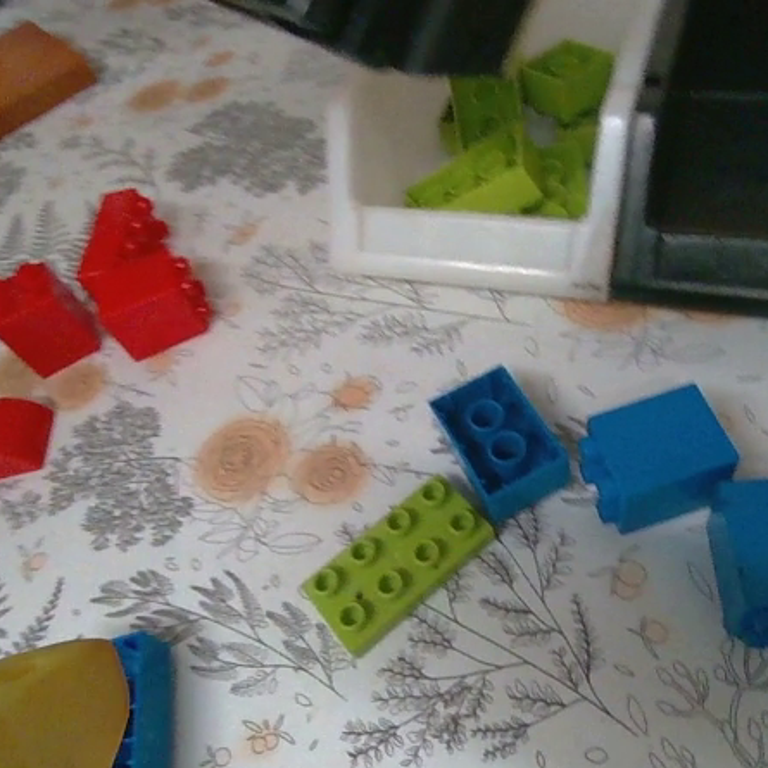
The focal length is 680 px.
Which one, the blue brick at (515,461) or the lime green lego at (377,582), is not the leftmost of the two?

the blue brick

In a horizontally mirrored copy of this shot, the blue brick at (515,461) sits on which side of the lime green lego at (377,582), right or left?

left

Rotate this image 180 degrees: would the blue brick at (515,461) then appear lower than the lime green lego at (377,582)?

yes

